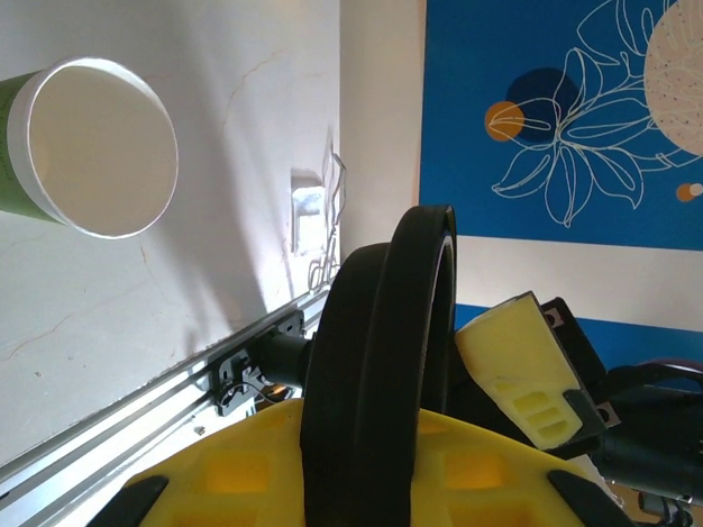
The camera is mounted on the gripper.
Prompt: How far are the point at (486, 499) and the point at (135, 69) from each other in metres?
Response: 0.399 metres.

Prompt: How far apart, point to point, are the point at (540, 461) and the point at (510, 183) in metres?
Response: 0.708 metres.

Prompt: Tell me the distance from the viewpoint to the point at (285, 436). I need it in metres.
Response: 0.078 metres.

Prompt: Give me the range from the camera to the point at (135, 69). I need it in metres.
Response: 0.354 metres.

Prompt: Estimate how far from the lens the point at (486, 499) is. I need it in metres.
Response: 0.060 metres.

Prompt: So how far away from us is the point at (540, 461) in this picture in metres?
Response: 0.067 metres.

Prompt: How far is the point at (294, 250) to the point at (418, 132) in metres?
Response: 0.307 metres.

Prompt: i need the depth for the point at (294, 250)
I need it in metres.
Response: 0.631 metres.

